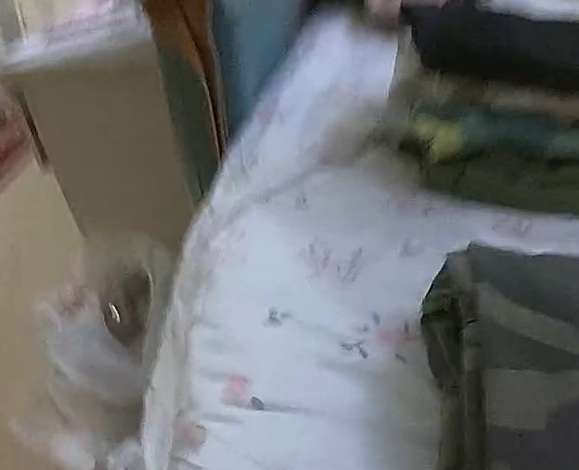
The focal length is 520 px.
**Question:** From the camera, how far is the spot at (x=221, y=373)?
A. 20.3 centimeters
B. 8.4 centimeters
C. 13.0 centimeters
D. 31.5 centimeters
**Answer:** D

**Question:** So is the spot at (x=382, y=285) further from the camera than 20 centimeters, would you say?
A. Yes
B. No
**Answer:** A

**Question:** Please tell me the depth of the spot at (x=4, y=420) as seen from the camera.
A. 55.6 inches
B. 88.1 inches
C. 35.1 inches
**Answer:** C

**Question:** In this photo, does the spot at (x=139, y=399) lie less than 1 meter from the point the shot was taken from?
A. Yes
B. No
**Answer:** A

